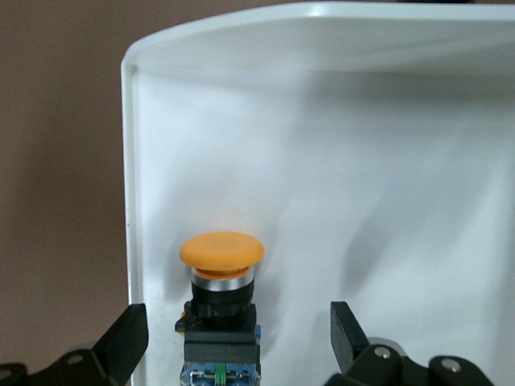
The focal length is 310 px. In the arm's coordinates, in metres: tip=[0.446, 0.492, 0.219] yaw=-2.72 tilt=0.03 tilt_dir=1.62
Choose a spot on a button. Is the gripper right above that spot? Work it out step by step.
Button: pixel (221, 302)
Spot straight below the gripper: (239, 304)
Gap right in the picture ≈ -0.010 m
Gap up in the picture ≈ 0.002 m
Picture right, in the arm's axes = (cos(yaw), sin(yaw)) = (cos(-2.72), sin(-2.72)) = (-0.912, -0.409)
Picture up, in the arm's axes = (-sin(yaw), cos(yaw)) = (0.409, -0.912)
Move = gap right × picture right + gap up × picture up = -0.010 × (-0.912, -0.409) + 0.002 × (0.409, -0.912) = (0.010, 0.002) m
Target = tip + move = (0.446, 0.492) + (0.010, 0.002) = (0.456, 0.494) m
Distance to move = √(0.010² + 0.002²) = 0.010 m
Lined up (within 0.02 m)? 0.010 < 0.02, so yes
